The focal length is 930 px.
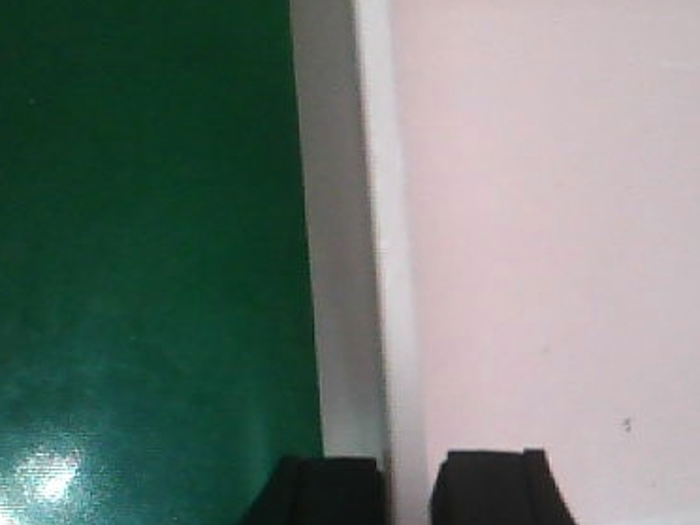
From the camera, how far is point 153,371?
0.32m

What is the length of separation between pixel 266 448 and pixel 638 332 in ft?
0.48

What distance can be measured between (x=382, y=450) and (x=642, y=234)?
0.13 metres

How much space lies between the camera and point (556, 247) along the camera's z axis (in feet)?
0.70

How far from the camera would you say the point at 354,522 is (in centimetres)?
9.5

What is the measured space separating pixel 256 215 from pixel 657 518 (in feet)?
0.62

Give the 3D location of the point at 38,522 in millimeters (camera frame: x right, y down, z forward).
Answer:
(-98, 82, 301)

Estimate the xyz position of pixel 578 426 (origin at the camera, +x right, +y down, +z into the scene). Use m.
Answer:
(0.053, 0.038, 0.210)

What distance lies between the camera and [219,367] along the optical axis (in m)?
0.32

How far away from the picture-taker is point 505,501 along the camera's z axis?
0.09 meters

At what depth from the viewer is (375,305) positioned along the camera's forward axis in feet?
0.43

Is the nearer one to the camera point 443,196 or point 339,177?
point 339,177

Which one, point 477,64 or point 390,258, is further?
point 477,64

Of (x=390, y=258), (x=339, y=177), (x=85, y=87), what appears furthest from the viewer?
(x=85, y=87)

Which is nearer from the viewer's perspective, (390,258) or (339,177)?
(390,258)

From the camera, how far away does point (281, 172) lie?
35.3 cm

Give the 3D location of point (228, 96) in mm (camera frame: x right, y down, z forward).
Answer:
(-46, -64, 363)

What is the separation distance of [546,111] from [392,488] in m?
0.14

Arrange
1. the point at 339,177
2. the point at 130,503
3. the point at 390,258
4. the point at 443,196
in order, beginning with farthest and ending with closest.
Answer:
the point at 130,503
the point at 443,196
the point at 339,177
the point at 390,258

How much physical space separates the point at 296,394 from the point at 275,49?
0.14 meters

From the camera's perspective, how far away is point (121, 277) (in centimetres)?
33.2

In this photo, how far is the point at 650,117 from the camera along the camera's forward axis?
0.717 ft

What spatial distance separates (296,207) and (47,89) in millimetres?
102
